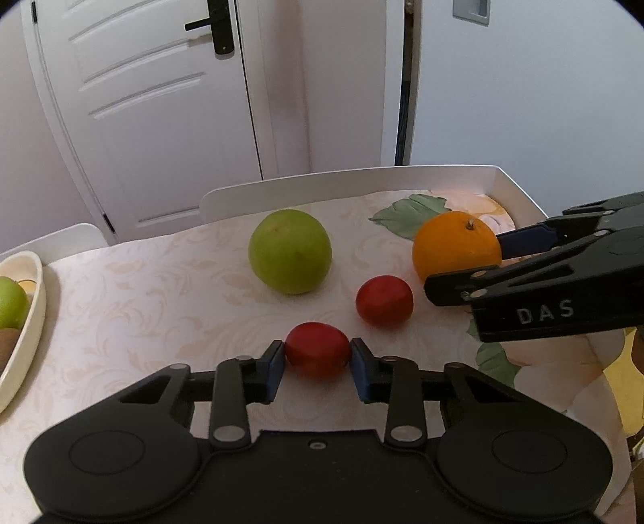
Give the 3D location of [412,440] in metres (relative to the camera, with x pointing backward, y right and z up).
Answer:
(-0.057, 0.021, -0.035)

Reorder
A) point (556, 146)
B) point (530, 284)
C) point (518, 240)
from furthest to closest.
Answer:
point (556, 146)
point (518, 240)
point (530, 284)

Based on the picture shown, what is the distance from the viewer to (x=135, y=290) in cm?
20.3

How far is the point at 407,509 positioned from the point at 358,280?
0.551 feet

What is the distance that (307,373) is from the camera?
0.14 metres

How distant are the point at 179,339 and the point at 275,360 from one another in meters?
0.09

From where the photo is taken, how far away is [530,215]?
0.659 feet

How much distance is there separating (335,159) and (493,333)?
0.56 metres

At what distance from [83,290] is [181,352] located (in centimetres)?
13.1

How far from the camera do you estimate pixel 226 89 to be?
33.00 inches

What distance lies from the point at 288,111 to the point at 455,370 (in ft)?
3.51

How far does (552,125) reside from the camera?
0.899 feet

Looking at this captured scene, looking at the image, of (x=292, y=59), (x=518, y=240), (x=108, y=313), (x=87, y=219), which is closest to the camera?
(x=518, y=240)

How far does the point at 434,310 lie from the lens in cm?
18.2

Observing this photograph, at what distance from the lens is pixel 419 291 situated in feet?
0.63

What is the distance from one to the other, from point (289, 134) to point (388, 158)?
2.758ft

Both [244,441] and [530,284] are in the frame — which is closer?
[244,441]

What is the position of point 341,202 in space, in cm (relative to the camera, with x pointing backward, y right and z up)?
(-24.2, 1.9, 6.3)

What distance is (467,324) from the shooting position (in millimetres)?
173

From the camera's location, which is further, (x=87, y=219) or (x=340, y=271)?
(x=87, y=219)

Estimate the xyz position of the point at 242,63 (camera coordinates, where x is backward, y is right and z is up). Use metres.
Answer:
(-0.777, -0.247, 0.708)

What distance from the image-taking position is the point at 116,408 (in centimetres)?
6.0

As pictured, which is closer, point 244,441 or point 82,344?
point 244,441
